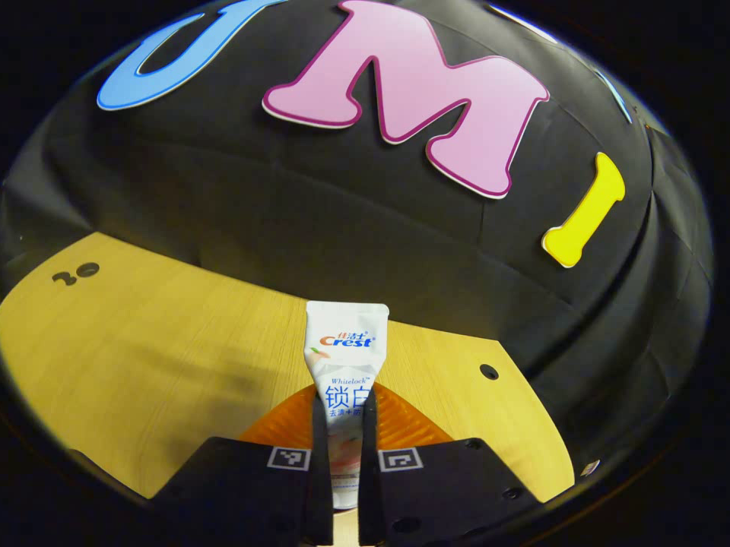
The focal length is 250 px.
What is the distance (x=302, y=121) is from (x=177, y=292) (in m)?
0.339

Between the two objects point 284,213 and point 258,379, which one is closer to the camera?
point 258,379

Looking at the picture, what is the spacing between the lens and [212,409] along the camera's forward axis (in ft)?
0.591

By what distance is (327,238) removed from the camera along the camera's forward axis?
348mm

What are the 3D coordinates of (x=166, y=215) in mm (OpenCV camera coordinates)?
(-329, -114, 295)

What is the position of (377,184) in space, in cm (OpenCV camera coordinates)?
(1.8, -13.3, 30.0)

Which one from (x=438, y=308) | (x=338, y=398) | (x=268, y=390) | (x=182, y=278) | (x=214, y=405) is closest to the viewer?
(x=338, y=398)

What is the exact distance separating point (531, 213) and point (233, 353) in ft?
1.682

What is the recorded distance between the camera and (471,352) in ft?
1.501

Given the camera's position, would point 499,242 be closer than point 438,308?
Yes

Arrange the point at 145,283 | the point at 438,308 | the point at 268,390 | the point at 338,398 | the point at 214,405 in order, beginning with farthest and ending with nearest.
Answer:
the point at 438,308 → the point at 145,283 → the point at 268,390 → the point at 214,405 → the point at 338,398

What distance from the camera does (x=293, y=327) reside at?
0.353 m

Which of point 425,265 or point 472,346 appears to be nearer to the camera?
point 425,265

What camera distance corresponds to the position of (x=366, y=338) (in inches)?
5.13

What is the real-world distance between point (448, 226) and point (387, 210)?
97 mm

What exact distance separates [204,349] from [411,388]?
294 mm

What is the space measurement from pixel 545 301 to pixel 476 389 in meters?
0.305

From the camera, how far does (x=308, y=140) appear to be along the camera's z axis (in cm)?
25.6

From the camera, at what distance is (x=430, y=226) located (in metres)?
0.343

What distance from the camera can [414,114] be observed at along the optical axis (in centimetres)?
23.7

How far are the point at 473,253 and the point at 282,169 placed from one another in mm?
323

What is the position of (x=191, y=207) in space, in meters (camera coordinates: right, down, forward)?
(-0.266, -0.120, 0.294)

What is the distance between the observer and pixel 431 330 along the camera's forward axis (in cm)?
48.5
